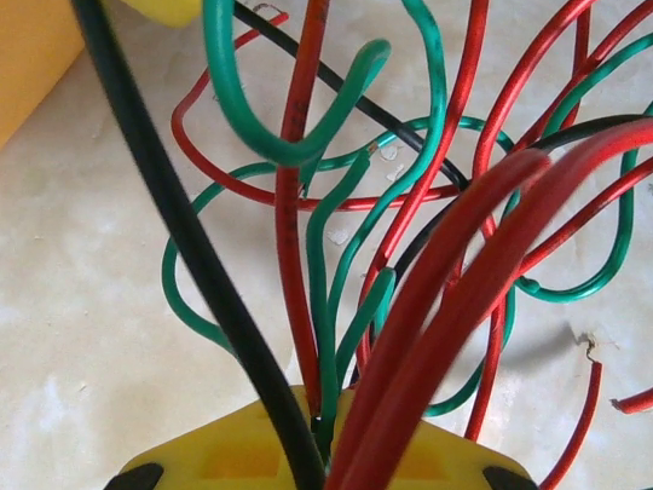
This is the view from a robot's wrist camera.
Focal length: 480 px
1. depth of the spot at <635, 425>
0.168 metres or so.
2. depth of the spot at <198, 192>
0.175 metres or so.
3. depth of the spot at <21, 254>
0.152 metres or so.
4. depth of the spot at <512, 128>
0.221 metres or so.
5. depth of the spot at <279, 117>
0.198 metres or so.
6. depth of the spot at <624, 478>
0.158 metres or so.
